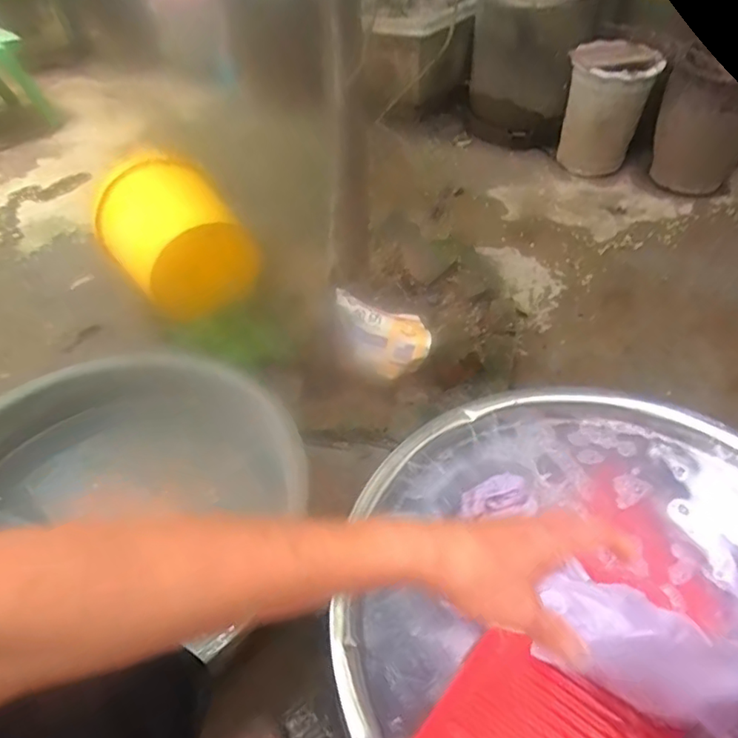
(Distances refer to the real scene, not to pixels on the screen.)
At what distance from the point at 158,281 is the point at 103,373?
0.354 meters

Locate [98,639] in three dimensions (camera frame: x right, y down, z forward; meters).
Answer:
(-0.120, 0.120, 0.251)

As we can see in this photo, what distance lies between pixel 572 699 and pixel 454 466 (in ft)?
0.947

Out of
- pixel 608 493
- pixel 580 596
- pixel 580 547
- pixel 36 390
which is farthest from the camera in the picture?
pixel 36 390

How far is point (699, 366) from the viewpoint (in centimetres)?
110.6

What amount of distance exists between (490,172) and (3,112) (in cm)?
163.5

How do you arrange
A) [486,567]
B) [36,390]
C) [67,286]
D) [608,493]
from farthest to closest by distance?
[67,286] → [36,390] → [608,493] → [486,567]

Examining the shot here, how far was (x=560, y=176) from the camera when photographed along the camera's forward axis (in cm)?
154.8

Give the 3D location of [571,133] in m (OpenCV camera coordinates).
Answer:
(0.528, -0.614, 1.513)

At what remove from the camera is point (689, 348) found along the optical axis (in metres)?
1.146

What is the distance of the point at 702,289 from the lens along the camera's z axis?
126.5 centimetres

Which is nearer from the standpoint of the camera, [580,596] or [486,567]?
[486,567]

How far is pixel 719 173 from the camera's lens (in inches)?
56.38

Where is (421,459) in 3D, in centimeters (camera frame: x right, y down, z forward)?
(6.9, 12.0, 75.4)

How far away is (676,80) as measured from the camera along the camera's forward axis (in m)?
1.354

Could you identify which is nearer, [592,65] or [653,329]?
[653,329]

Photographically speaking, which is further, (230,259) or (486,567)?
(230,259)

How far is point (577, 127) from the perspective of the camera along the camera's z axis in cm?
148.7

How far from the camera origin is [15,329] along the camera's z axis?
1.159 metres

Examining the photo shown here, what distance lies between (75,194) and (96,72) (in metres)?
0.797

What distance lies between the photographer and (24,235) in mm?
1455

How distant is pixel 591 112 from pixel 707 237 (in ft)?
1.355
